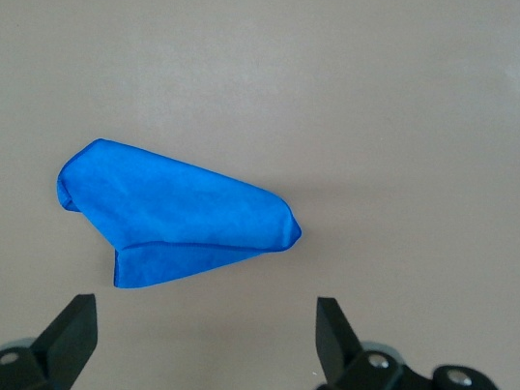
Operator: Could you work out how far sideways the hand must move to line up with the royal-blue towel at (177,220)? Use centimetres. Round it. Answer in a sentence.
Robot: I'd say 7 centimeters left.
Operator: Tool tip moves 70 centimeters along its heading. Still short of the royal-blue towel afterwards? Reply YES or NO.
Robot: NO
